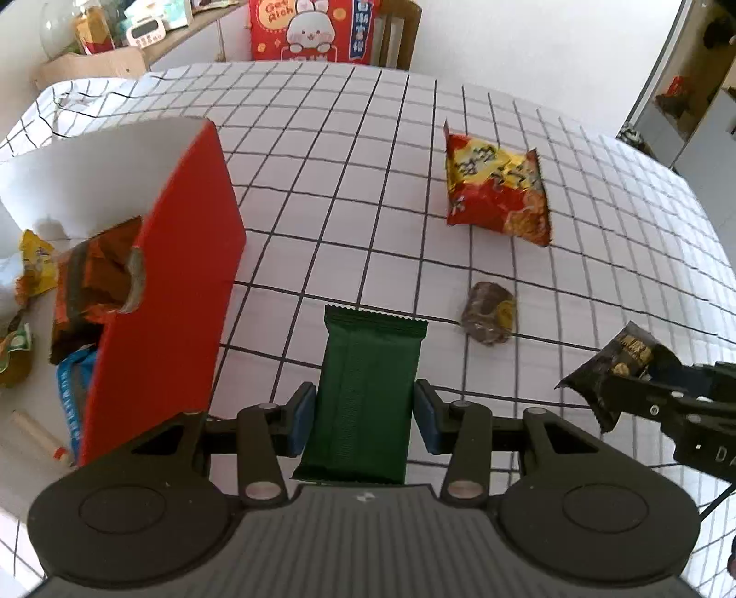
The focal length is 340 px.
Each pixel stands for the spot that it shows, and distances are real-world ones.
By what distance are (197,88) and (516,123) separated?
433mm

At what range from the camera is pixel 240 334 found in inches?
8.44

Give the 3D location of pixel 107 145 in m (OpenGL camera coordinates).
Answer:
(-0.172, 0.108, -0.163)

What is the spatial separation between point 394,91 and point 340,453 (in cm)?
41.2

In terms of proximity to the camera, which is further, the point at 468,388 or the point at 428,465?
the point at 468,388

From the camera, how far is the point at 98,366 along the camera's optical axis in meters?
0.091

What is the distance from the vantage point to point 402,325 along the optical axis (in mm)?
151

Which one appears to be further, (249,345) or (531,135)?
(531,135)

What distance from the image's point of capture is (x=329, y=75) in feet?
1.256

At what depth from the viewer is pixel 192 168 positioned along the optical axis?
0.483ft

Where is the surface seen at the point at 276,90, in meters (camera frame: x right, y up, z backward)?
(-0.111, 0.271, -0.360)

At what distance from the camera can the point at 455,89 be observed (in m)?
0.389

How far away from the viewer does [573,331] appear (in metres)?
0.231

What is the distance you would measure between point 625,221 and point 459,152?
0.232 m

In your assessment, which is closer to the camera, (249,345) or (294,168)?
(249,345)

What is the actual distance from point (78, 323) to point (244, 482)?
0.597 ft

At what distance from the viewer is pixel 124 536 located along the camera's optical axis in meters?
0.039

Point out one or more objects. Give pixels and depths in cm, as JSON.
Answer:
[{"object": "red cardboard box", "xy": [166, 294], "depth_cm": 13.8}, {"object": "small brown wrapped sweet", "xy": [488, 313], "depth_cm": 20.5}, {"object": "green snack bar", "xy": [368, 391], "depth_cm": 13.5}]
